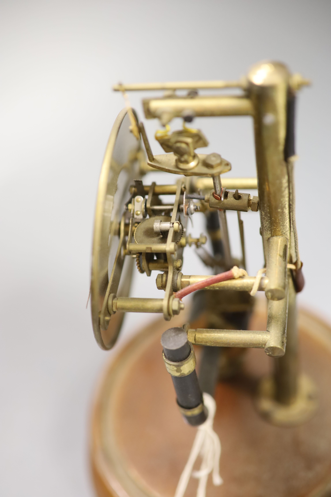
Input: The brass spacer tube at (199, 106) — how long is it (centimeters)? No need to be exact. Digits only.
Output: 4
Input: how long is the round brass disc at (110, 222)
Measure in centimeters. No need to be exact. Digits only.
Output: 10
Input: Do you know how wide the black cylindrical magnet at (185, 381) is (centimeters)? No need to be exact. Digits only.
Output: 1
